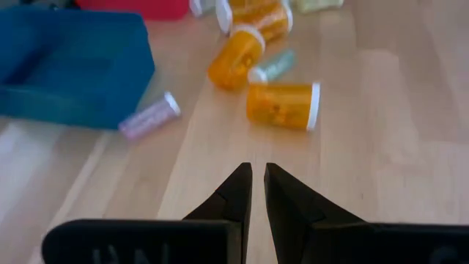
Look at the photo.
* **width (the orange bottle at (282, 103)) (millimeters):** 42
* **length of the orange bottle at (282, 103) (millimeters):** 70
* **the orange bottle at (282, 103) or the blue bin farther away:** blue bin
